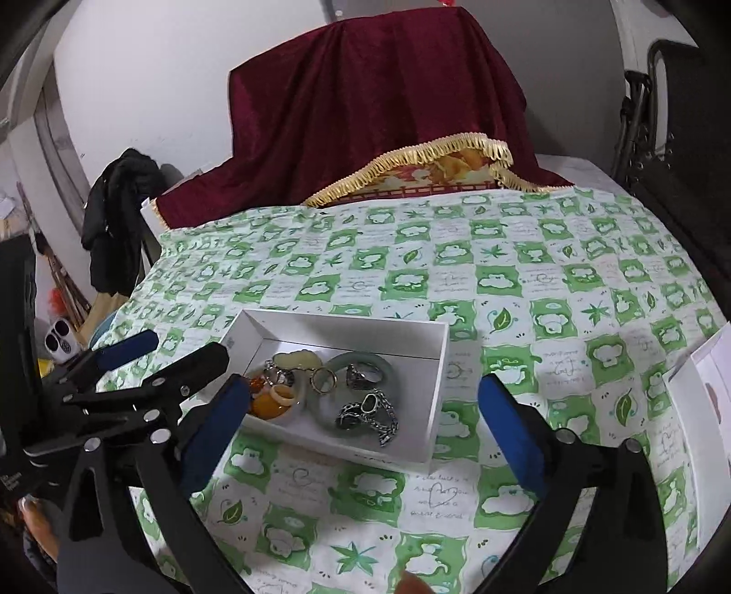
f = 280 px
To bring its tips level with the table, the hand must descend 2.9 in.
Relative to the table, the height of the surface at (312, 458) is 0.0 in.
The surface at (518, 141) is 3.1 in above the table.
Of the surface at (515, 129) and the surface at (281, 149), the surface at (281, 149) is higher.
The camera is 7.4 in above the table.
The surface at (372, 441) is 0.0 in above the table.
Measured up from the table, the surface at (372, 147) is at 3.3 in.
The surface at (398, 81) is 7.1 in above the table.
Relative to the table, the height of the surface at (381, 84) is 7.1 in.
